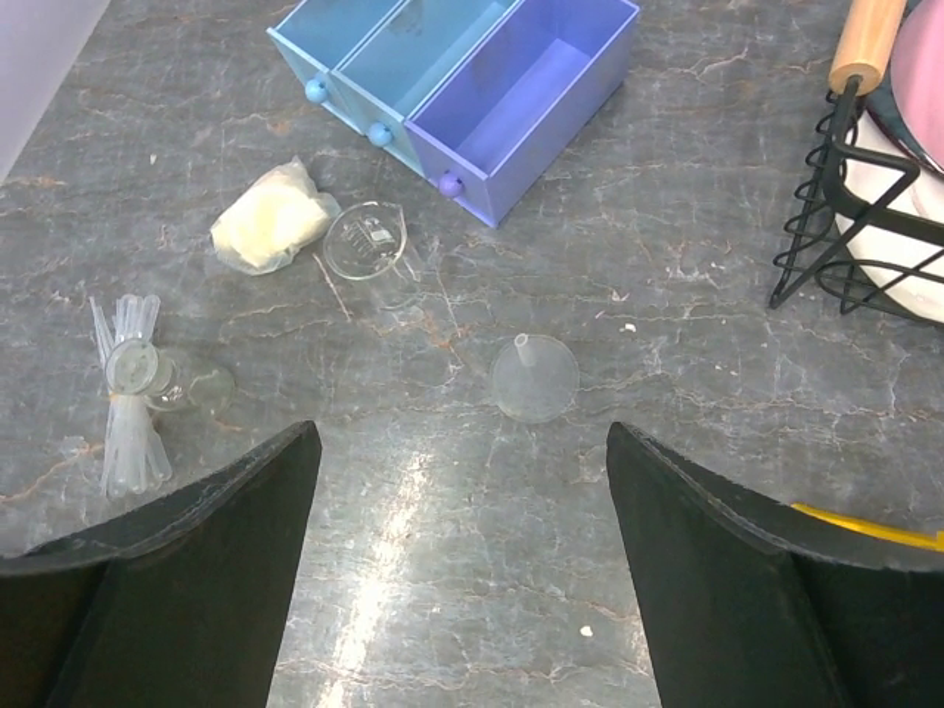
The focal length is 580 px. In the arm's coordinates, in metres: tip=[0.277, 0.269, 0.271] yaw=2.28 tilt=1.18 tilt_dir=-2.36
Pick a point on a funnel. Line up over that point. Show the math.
Funnel: at (534, 378)
Where the gripper would land: (538, 497)
Gap right in the picture ≈ 0.001 m
Gap up in the picture ≈ 0.083 m
Picture right, in the arm's axes = (cos(yaw), sin(yaw)) = (cos(2.28), sin(2.28)) = (-0.651, 0.759)
Picture up, in the arm's axes = (-sin(yaw), cos(yaw)) = (-0.759, -0.651)
Move = gap right × picture right + gap up × picture up = 0.001 × (-0.651, 0.759) + 0.083 × (-0.759, -0.651) = (-0.064, -0.053) m
New position = tip + move = (0.277, 0.269) + (-0.064, -0.053) = (0.213, 0.216) m
Length of the move = √((-0.064)² + (-0.053)²) = 0.083 m
Lined up before the move (within 0.02 m)? 0.083 ≥ 0.02, so no
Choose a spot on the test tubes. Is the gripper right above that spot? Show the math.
Test tubes: at (126, 428)
Where the gripper would land: (538, 497)
Gap right in the picture ≈ -0.296 m
Gap up in the picture ≈ 0.053 m
Picture right, in the arm's axes = (cos(yaw), sin(yaw)) = (cos(2.28), sin(2.28)) = (-0.651, 0.759)
Picture up, in the arm's axes = (-sin(yaw), cos(yaw)) = (-0.759, -0.651)
Move = gap right × picture right + gap up × picture up = -0.296 × (-0.651, 0.759) + 0.053 × (-0.759, -0.651) = (0.152, -0.259) m
New position = tip + move = (0.277, 0.269) + (0.152, -0.259) = (0.429, 0.010) m
Length of the move = √(0.152² + (-0.259)²) = 0.300 m
Lined up (within 0.02 m)? 0.300 ≥ 0.02, so no
